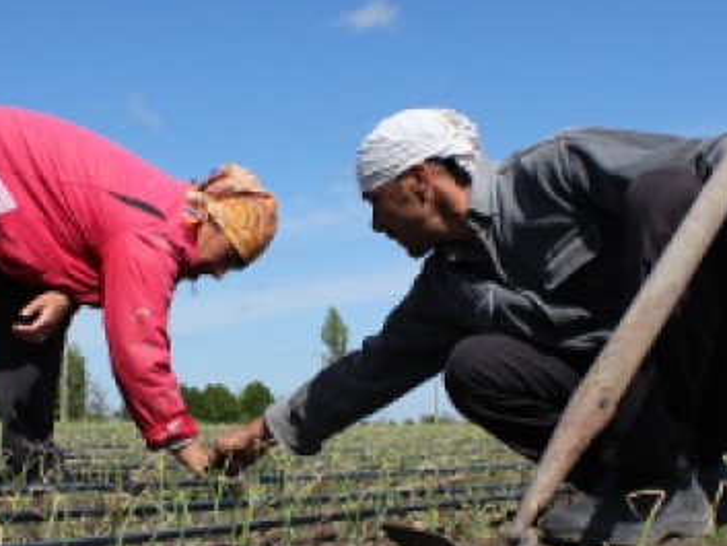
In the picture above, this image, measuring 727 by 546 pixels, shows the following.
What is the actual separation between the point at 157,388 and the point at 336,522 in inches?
26.1

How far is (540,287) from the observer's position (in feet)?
9.38

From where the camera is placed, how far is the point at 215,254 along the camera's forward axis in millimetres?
3384

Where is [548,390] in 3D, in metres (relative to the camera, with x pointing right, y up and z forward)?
(0.47, -0.30, 2.92)

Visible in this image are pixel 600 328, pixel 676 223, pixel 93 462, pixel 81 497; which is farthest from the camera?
pixel 93 462

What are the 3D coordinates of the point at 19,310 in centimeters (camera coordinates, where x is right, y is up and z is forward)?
(-116, -12, 376)

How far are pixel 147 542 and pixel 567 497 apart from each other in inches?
52.5

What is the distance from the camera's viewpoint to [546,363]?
9.53ft

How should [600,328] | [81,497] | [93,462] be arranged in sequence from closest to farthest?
[600,328], [81,497], [93,462]

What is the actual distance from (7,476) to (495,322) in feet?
5.78

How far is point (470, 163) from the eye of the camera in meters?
2.77

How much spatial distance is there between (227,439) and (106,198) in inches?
30.7

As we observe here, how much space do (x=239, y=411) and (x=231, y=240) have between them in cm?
3050

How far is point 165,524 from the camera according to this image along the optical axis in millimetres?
2525

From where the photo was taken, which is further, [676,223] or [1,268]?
[1,268]

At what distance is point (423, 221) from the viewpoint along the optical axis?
2.86 metres

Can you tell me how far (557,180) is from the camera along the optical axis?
2.70 m

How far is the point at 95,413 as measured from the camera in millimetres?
40830

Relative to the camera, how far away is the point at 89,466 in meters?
4.51

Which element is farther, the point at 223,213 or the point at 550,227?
the point at 223,213

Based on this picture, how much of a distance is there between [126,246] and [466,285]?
3.14 ft

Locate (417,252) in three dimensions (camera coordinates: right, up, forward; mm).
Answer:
(138, 53, 3014)
